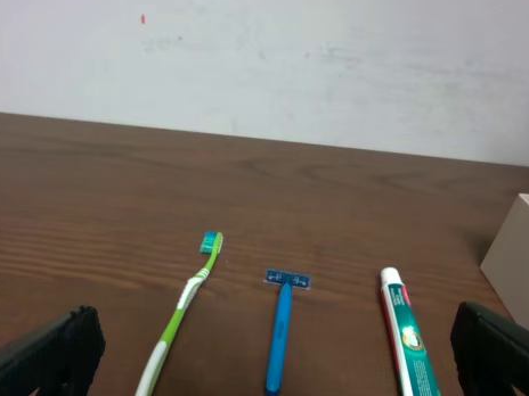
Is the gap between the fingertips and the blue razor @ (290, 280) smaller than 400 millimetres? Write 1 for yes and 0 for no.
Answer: 1
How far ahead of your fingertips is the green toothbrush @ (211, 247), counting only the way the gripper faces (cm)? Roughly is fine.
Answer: 23 centimetres
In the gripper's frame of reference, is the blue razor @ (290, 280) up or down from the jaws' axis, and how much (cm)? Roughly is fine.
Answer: down by 14 centimetres
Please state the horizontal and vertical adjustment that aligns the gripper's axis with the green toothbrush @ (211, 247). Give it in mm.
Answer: left by 56 millimetres, down by 134 millimetres
